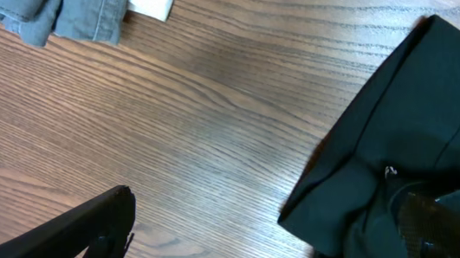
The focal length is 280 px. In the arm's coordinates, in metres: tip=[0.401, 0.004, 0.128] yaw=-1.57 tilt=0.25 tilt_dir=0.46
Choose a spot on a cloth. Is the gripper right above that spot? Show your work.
Cloth: pixel (443, 118)
Going straight down, the gripper lands at: (288, 107)
Offset right in the picture ≈ 0.114 m
Offset up in the picture ≈ -0.001 m
Picture right, in the arm's axes = (cos(yaw), sin(yaw)) = (cos(-1.57), sin(-1.57)) = (0.001, -1.000)
Picture up, in the arm's axes = (-sin(yaw), cos(yaw)) = (1.000, 0.001)
Move = offset right × picture right + offset up × picture up = 0.114 × (0.001, -1.000) + (-0.001) × (1.000, 0.001) = (-0.001, -0.114) m
Goal = tip + move = (0.401, 0.004) + (-0.001, -0.114) = (0.400, -0.110) m
Distance to move = √((-0.001)² + (-0.114)²) = 0.114 m
Lined up (within 0.02 m)? 0.114 ≥ 0.02, so no
